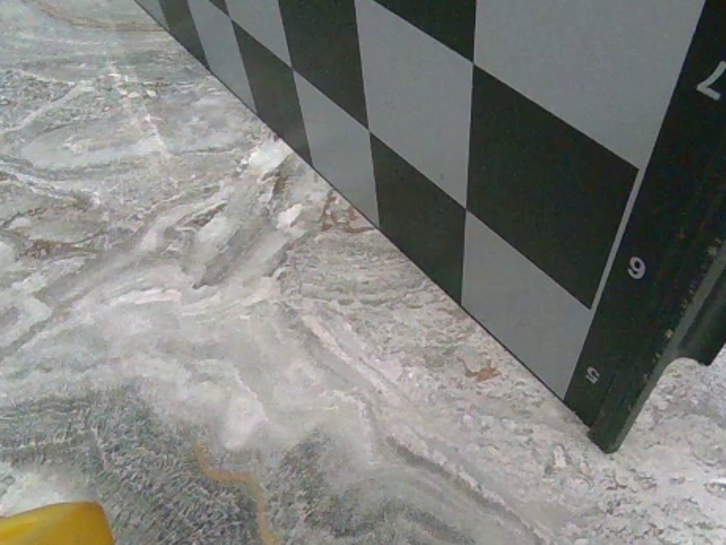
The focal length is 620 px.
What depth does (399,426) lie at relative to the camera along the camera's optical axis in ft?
0.526

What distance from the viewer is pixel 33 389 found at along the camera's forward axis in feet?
0.586

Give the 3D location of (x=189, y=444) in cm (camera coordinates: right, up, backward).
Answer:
(-4.5, -4.5, -16.3)

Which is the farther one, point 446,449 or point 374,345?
point 374,345

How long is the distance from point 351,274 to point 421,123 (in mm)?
61

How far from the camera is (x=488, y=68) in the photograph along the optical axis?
4.58 inches

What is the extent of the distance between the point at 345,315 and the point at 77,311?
0.083 metres

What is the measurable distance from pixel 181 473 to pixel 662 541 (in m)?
0.118

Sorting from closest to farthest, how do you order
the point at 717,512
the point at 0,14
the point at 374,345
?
the point at 717,512
the point at 374,345
the point at 0,14

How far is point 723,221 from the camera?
0.289 feet

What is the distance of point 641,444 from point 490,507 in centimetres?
4.3

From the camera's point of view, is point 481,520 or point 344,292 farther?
point 344,292

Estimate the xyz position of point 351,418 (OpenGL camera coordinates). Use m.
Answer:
(-0.003, -0.039, -0.163)

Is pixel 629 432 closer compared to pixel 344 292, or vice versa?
pixel 629 432

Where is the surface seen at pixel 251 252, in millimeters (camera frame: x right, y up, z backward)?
(-36, 6, -204)

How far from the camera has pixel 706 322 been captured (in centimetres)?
14.9

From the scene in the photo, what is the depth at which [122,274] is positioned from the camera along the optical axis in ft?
0.666

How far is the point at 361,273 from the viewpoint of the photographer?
0.637ft

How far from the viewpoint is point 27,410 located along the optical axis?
175 millimetres

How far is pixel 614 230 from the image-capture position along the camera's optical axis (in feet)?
0.358

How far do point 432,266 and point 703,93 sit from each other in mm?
108

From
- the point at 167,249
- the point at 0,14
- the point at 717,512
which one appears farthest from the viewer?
the point at 0,14

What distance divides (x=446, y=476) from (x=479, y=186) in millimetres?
71
